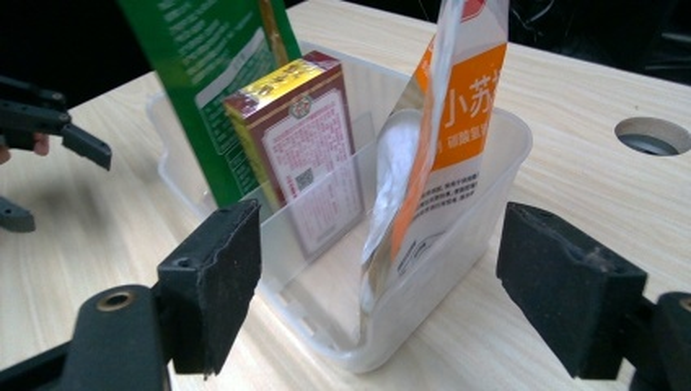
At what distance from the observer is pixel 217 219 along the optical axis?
85mm

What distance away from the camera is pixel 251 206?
9.2 cm

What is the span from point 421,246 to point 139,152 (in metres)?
0.35

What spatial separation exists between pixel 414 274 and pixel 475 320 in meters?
0.09

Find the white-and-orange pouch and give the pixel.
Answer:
(457, 123)

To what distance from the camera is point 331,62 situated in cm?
18.0

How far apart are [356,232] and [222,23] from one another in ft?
0.52

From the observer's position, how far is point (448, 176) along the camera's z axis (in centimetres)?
13.7

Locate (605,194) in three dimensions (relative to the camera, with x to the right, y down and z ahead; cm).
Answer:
(18.6, -0.1, 25.1)

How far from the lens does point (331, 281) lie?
0.24m

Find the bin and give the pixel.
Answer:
[457, 245]

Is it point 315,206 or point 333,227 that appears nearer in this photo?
point 315,206

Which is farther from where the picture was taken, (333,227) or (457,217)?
(333,227)

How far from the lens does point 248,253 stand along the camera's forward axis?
87 millimetres

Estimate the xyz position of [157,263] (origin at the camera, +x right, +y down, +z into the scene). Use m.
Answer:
(-0.146, 0.053, 0.273)

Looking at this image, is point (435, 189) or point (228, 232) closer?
point (228, 232)

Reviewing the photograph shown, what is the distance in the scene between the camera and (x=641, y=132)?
305mm

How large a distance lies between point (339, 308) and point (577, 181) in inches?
7.84

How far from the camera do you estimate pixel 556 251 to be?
2.98 inches
